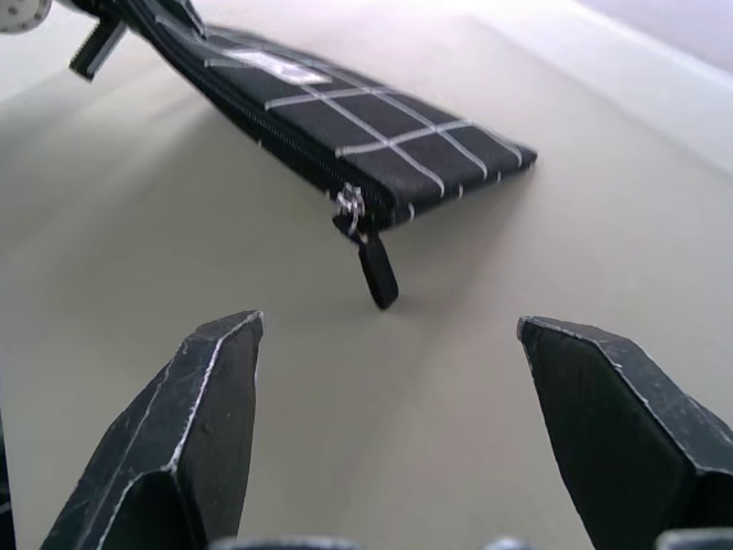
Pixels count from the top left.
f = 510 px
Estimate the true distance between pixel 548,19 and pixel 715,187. 16.0 cm
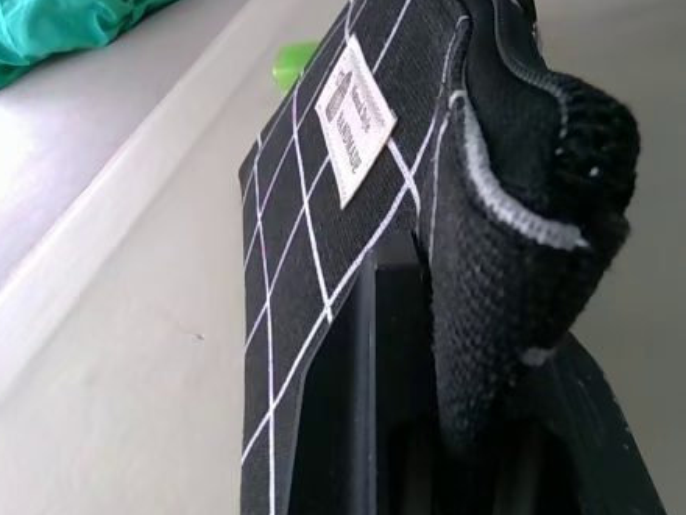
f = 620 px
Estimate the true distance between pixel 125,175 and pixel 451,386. 29.5 cm
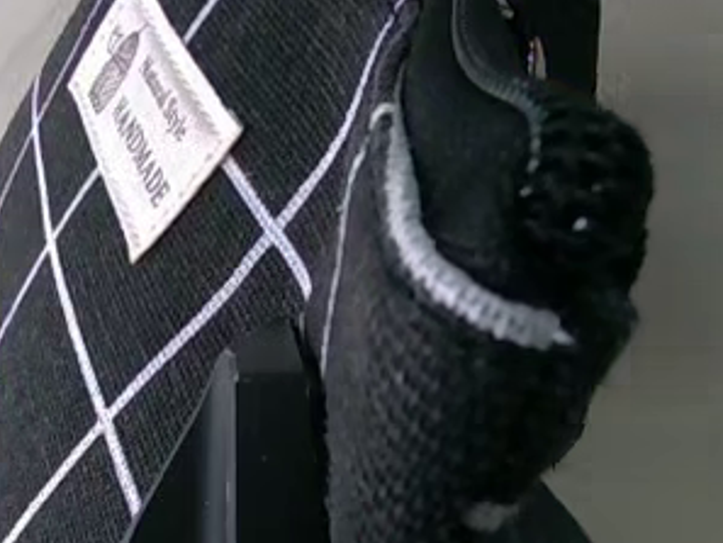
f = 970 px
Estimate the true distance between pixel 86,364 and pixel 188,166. 3.3 cm
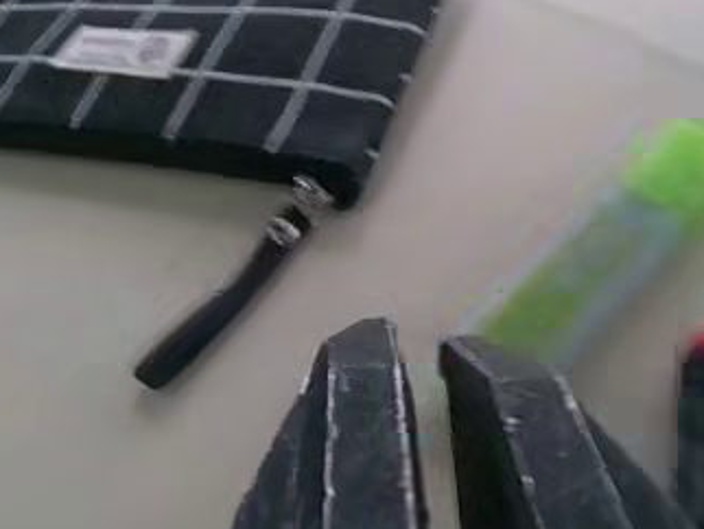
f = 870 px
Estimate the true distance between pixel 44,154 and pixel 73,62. 3.6 cm
